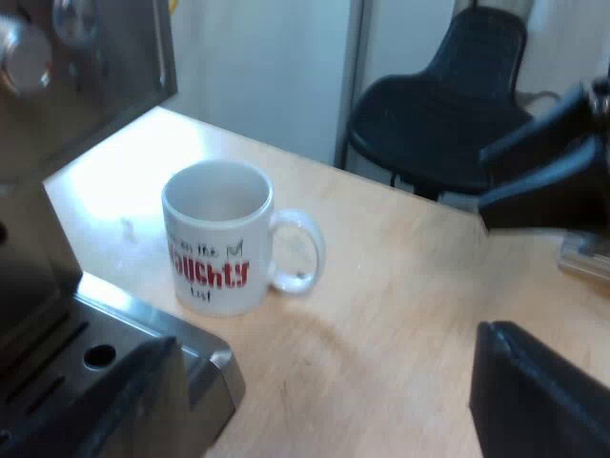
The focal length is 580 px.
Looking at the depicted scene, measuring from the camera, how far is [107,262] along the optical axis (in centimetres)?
48.4

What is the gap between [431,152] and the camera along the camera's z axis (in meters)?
1.00

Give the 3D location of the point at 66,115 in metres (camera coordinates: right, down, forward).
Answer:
(-0.082, -0.042, 0.193)

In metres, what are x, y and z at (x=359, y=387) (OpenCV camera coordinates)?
(0.034, 0.103, 0.414)

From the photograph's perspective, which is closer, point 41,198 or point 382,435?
point 41,198

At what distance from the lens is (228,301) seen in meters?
0.44

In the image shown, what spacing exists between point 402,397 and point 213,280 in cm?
15.9

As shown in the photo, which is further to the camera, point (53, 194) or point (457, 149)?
point (457, 149)

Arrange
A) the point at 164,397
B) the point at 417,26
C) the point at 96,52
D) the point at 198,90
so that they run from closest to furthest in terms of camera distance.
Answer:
1. the point at 164,397
2. the point at 96,52
3. the point at 417,26
4. the point at 198,90

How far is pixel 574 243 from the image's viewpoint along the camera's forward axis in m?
0.52

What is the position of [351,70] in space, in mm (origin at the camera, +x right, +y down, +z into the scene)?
(83, -372, 1246)

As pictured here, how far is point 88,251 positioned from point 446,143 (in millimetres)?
691

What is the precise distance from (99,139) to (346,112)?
1.15 meters

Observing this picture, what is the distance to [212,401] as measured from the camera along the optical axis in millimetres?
348

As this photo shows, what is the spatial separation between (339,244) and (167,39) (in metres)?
0.32

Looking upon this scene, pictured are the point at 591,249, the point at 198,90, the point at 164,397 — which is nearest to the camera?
the point at 164,397

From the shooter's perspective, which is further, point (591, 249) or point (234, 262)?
point (591, 249)

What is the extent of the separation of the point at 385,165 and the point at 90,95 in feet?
2.72

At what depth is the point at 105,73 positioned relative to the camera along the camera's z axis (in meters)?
0.20

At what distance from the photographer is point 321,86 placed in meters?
1.27

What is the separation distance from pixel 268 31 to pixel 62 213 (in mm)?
850

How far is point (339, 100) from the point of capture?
4.196 feet

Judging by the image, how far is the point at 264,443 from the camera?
377mm
